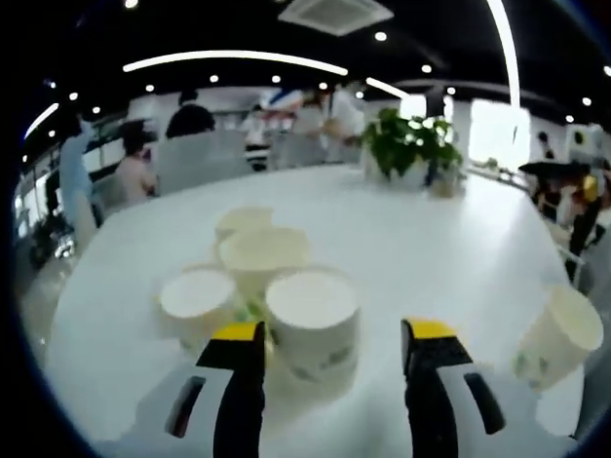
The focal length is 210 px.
In camera coordinates, the spot at x=394, y=307 has a depth of 194 mm.
In the real scene, the spot at x=225, y=155 and the spot at x=474, y=140 are separated by 5395 mm, point to point.
Out of the spot at x=264, y=119 and the spot at x=296, y=376, the one further from the camera is the spot at x=264, y=119.
Straight-line distance, the spot at x=403, y=254 to the spot at x=264, y=119: 5268 mm.
The spot at x=403, y=254 lies at roughly 285 mm from the camera.
